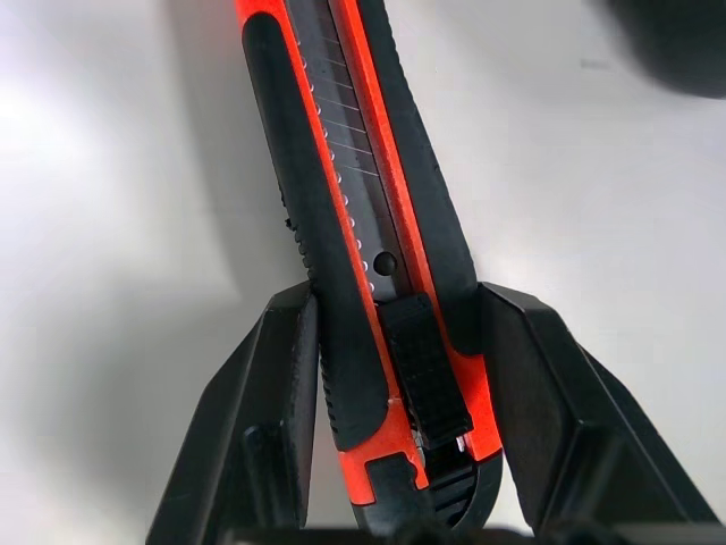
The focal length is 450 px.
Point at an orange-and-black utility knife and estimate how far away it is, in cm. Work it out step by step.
Pixel: (374, 221)
Opposite edges: (308, 274), (464, 238)
Size in pixels = √((464 - 308)² + (274 - 238)²) = 160 px
Actual size ≈ 3.4 cm
Depth = focal length × actual size / size in pixels = 450 × 3.4 / 160 = 9.6 cm
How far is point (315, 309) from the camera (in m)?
0.09
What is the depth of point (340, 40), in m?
0.10
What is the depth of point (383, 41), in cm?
9.7
